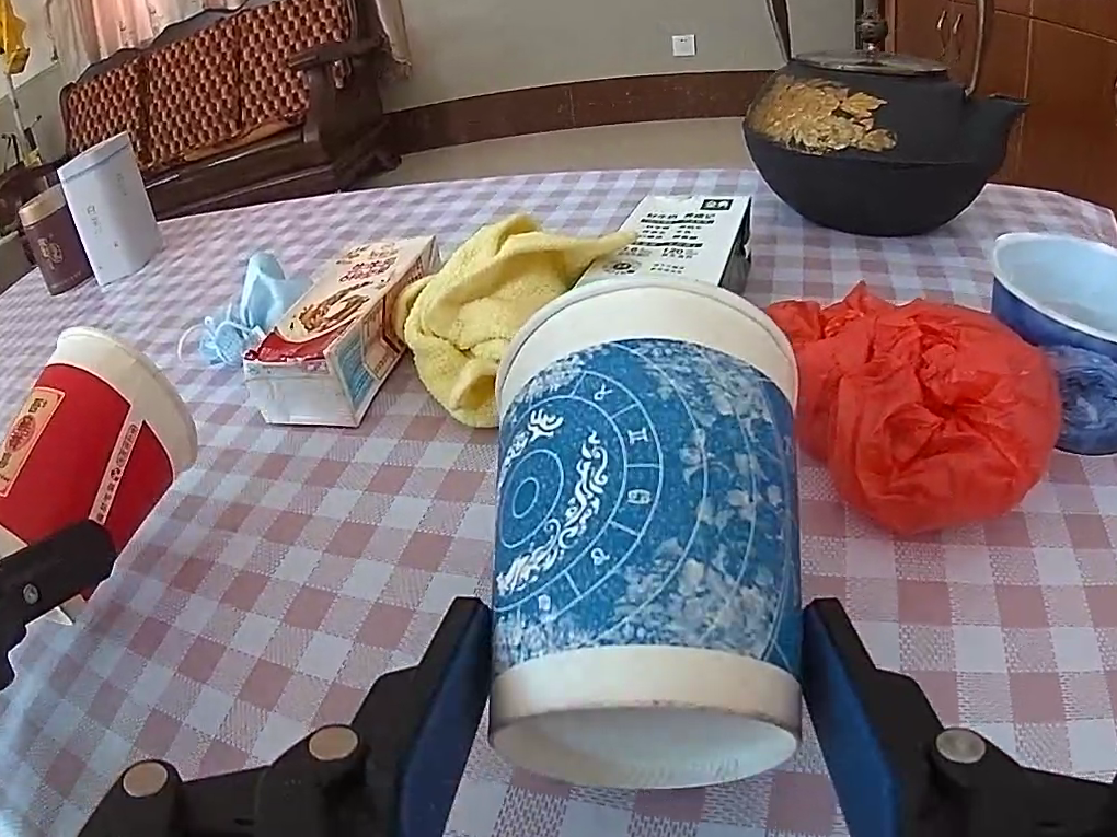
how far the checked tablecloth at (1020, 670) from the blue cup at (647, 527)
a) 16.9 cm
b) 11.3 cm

b

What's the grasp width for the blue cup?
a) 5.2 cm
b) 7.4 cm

a

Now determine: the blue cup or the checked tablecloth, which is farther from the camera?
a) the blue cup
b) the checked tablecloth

b

